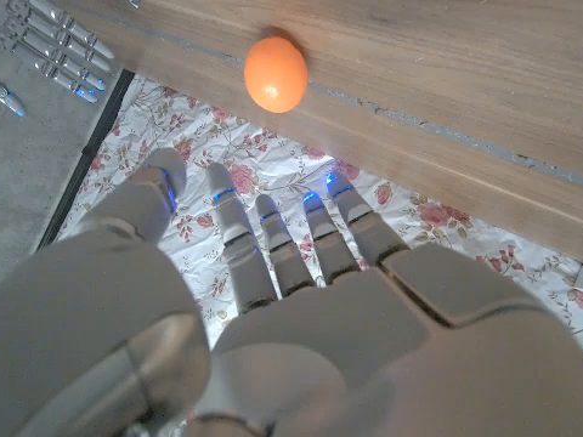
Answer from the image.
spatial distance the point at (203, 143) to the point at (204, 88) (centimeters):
14.5
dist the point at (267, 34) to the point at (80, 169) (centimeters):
86.0
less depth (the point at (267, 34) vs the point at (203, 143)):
point at (267, 34)
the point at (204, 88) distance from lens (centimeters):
63.6
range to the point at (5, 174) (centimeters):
76.7
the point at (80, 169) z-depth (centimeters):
88.8
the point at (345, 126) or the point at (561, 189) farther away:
point at (345, 126)
